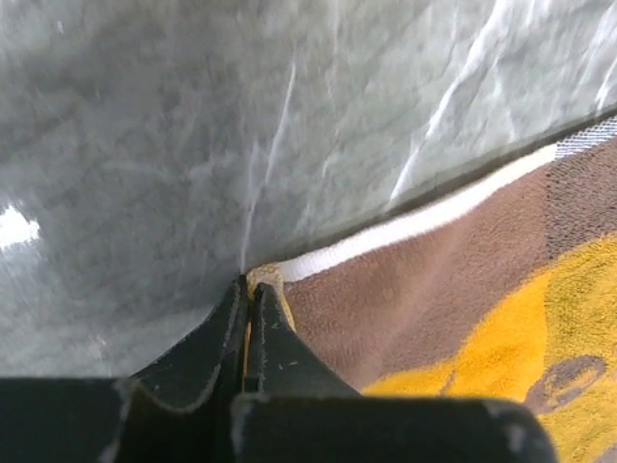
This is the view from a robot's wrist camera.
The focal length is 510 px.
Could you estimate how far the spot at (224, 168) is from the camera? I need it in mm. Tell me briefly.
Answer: The distance from the camera to the spot at (224, 168) is 134 mm.
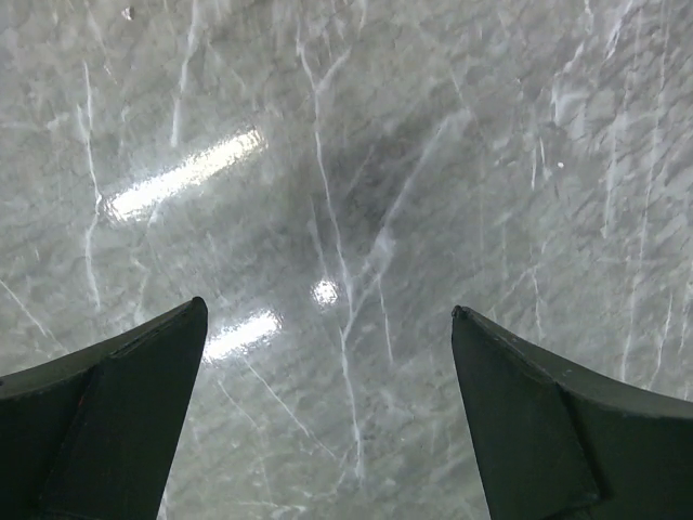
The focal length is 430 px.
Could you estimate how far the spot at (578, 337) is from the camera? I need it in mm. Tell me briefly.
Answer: The distance from the camera to the spot at (578, 337) is 292 mm.
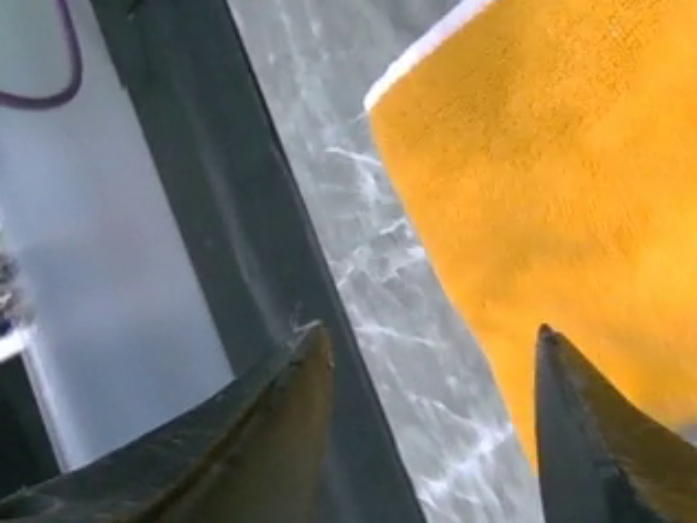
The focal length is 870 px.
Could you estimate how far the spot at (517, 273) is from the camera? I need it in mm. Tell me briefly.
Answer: The distance from the camera to the spot at (517, 273) is 239 mm.
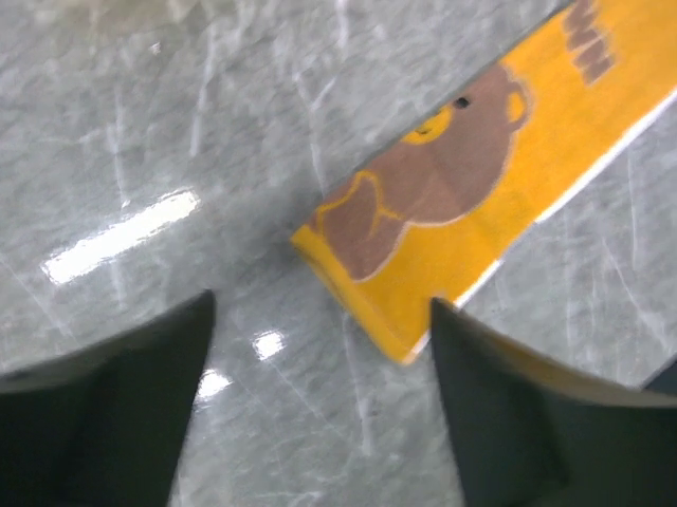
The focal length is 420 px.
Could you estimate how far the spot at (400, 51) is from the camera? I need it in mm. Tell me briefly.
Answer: The distance from the camera to the spot at (400, 51) is 295 mm.
